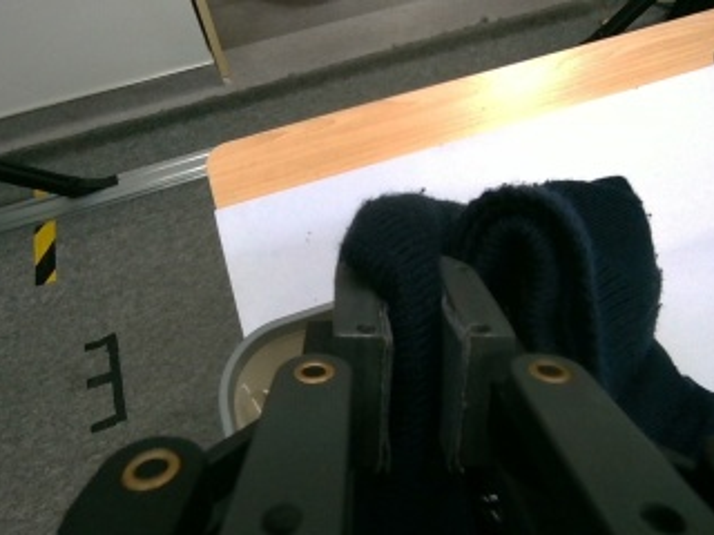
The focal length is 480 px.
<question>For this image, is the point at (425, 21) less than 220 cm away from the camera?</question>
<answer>yes</answer>
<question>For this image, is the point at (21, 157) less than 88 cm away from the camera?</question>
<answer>no</answer>
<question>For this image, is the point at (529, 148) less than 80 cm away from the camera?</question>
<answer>yes</answer>
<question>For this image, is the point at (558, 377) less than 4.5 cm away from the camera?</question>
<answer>no</answer>
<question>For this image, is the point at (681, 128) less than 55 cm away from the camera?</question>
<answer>yes</answer>
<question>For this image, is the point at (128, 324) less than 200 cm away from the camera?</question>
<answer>yes</answer>
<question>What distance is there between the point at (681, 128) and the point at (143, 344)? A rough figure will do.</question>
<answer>97 cm</answer>
